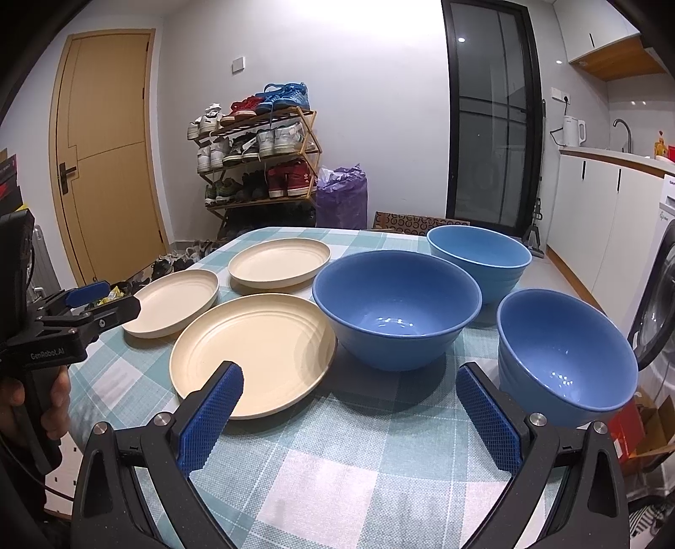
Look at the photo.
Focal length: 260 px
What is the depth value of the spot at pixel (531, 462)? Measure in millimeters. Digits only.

46

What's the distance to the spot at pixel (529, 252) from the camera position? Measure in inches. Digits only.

12.6

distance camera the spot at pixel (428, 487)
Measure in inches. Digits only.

5.8

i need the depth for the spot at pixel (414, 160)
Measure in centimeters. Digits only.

112.8

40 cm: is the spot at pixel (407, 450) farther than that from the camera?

No

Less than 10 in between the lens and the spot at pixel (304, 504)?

Yes

